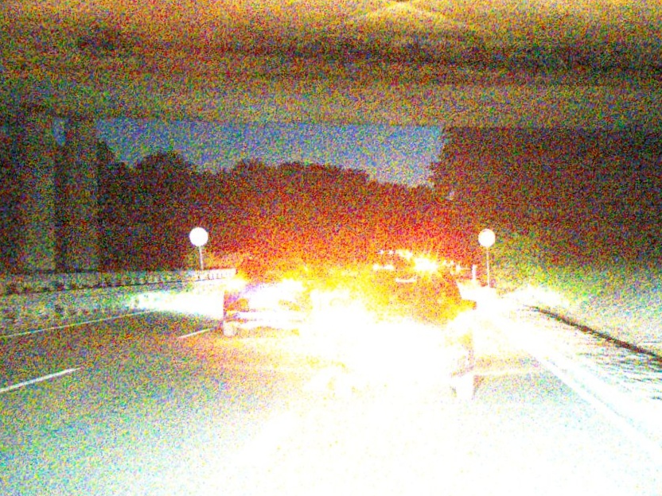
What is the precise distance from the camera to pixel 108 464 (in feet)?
33.6

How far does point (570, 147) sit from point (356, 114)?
114ft

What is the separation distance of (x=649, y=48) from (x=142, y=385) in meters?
14.7

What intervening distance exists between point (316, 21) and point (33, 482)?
1509 cm

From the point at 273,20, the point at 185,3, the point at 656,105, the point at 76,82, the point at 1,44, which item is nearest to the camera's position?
the point at 185,3

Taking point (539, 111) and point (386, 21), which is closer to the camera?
point (386, 21)

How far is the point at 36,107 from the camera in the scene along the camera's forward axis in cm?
3721

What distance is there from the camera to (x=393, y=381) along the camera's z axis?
1360cm

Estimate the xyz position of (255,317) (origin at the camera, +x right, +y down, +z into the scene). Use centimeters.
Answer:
(-150, 133, 2599)

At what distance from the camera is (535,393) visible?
1583 cm

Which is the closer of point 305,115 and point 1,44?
point 1,44

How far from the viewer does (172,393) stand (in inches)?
624

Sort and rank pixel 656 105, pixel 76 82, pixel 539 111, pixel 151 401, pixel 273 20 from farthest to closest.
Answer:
1. pixel 539 111
2. pixel 656 105
3. pixel 76 82
4. pixel 273 20
5. pixel 151 401

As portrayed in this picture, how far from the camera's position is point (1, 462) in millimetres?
10313

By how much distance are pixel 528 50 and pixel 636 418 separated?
1684cm

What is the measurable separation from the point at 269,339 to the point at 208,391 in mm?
11122

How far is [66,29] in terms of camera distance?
2618cm

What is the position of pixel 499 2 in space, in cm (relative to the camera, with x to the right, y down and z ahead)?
(276, -384, 2095)

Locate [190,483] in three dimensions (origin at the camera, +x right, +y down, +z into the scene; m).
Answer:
(-0.99, 1.60, 9.24)

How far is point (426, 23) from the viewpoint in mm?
23445

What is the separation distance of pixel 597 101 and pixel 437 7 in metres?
12.9

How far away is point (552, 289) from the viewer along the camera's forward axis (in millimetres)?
54092

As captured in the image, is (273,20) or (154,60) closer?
(273,20)
